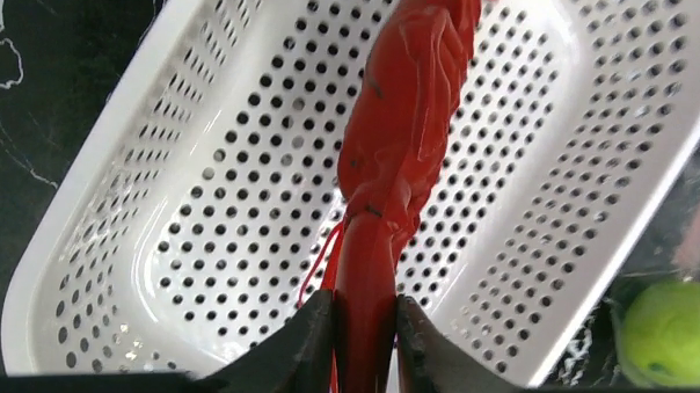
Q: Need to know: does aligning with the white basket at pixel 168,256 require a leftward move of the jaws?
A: yes
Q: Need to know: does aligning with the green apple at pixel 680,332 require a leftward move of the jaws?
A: no
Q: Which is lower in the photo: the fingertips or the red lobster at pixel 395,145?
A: The fingertips are lower in the photo.
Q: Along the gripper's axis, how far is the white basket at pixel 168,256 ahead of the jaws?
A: Something like 79 millimeters.
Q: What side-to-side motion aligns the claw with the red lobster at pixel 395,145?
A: Something like 9 millimeters right.
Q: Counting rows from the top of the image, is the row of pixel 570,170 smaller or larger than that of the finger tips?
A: The row number is smaller for pixel 570,170.
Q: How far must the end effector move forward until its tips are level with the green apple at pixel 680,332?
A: I'd say 81 millimeters.
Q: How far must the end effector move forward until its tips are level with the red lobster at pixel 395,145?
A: Looks like 39 millimeters.
